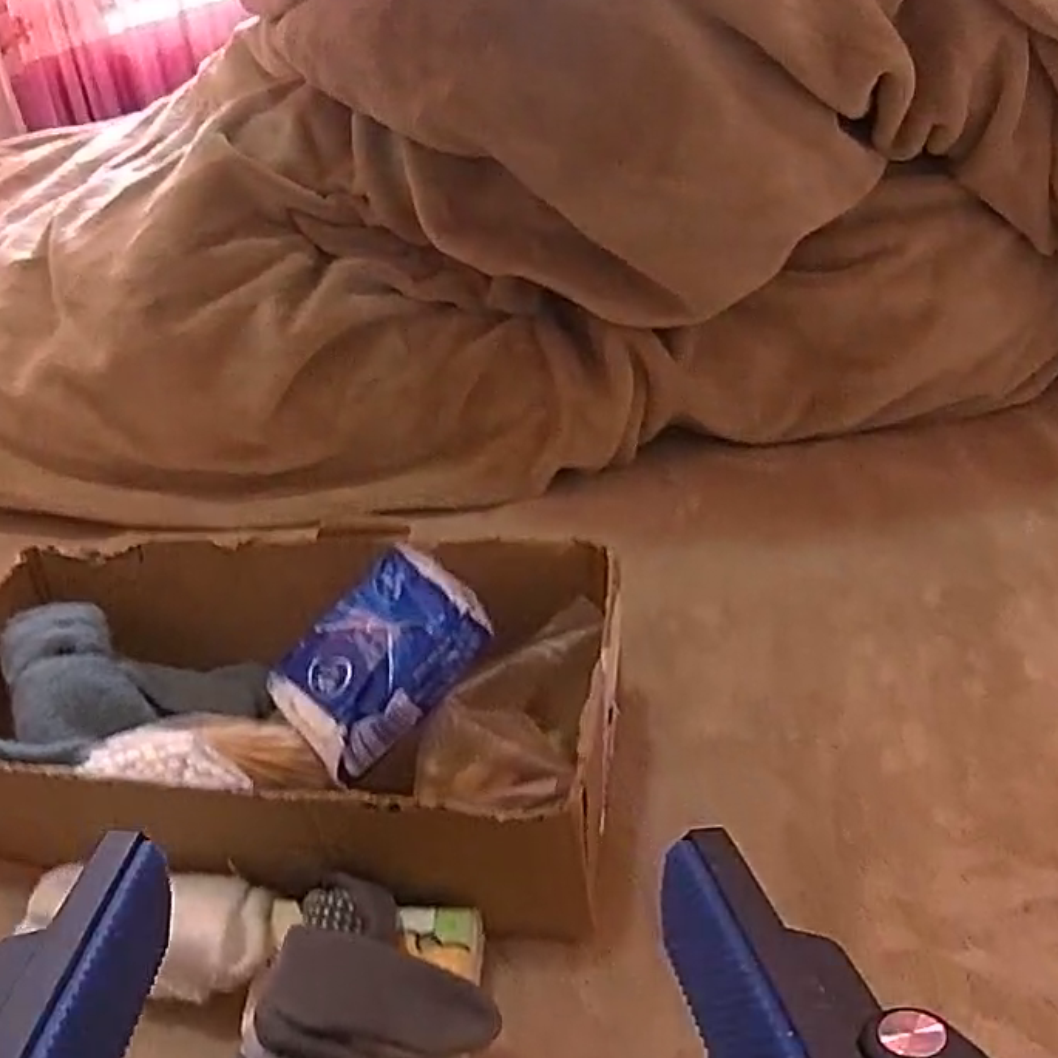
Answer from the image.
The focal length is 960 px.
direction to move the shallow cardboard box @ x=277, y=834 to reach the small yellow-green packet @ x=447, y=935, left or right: right
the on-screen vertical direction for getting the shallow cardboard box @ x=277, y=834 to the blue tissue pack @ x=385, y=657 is up
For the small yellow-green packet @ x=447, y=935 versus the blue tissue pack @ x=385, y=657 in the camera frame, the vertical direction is down.
